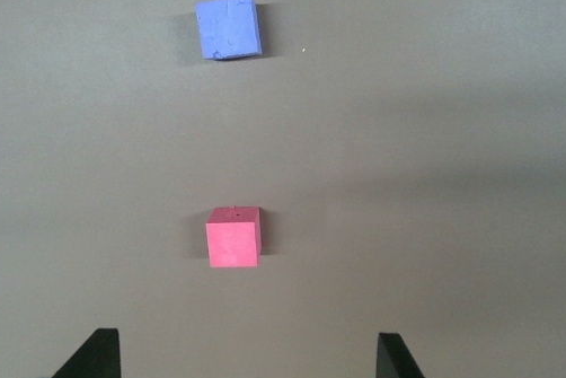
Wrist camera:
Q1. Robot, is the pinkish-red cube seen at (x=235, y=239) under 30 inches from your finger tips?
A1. yes

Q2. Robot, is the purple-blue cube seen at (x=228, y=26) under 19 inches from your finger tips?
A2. yes

